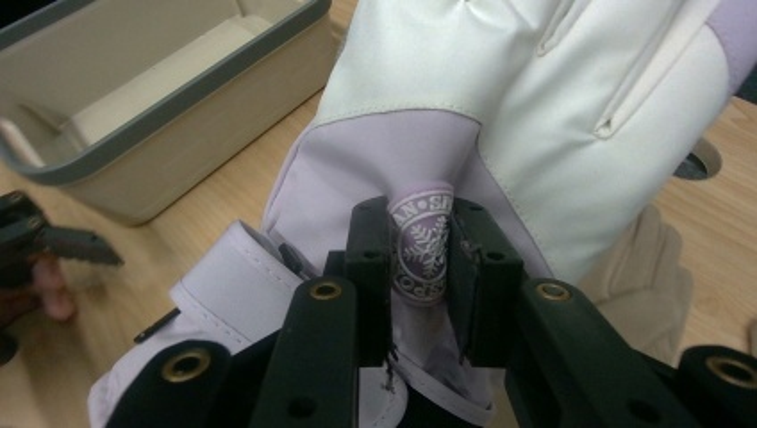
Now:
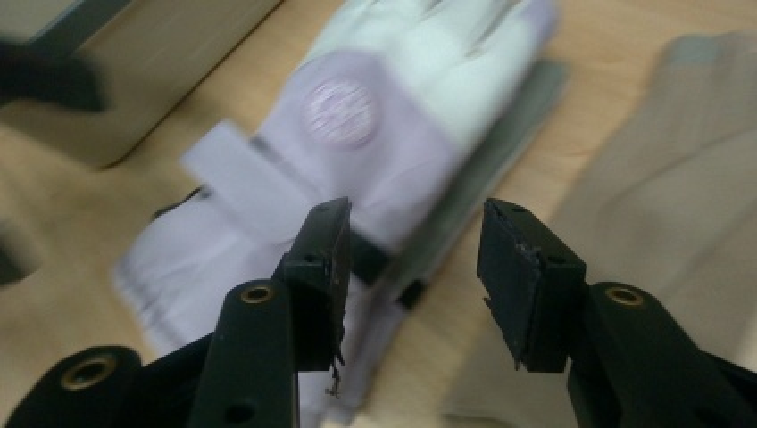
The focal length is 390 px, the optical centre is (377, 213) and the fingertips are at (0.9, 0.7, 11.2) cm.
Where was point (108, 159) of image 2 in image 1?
[135, 220]
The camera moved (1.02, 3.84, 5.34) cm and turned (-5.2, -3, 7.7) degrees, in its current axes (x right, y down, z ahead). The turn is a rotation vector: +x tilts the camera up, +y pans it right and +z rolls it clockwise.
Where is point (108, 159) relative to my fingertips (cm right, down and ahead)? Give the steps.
In image 1: (135, 220)
Lens distortion: small
Without the rotation = (135, 220) rotated by (5.2, 3, -7.7) degrees = (163, 215)
Disparity in y = 215 - 159 = 56 px
Pixels from centre = 215 - 213 = 2 px
Depth = (focal length * move down - pixels from centre * move ahead) / disparity = (390 * 3.84 - 2 * 5.34) / 56 = (1497.6 - 10.68) / 56 = 1486.92 / 56 = 26.6 cm
Right of the camera: about -18.6 cm
Down from the camera: about -3.7 cm
Offset = (right, down, depth) - fingertips = (-18.6, -3.7, 26.6) - (0.9, 0.7, 11.2) = (-19.5, -4.4, 15.4) cm
Would the fingertips close on that exact spot? no
